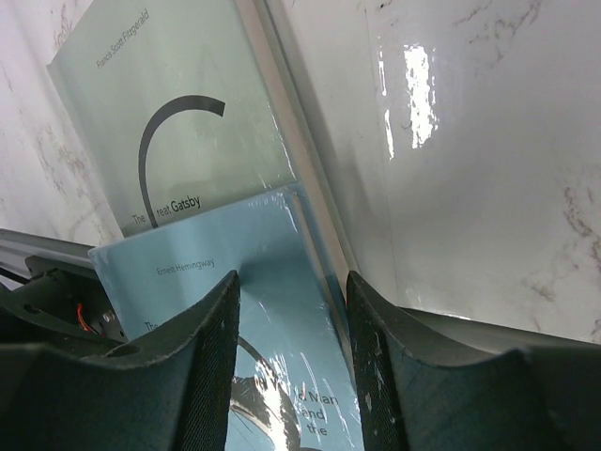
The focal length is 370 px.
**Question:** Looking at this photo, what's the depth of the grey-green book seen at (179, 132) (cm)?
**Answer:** around 16.9 centimetres

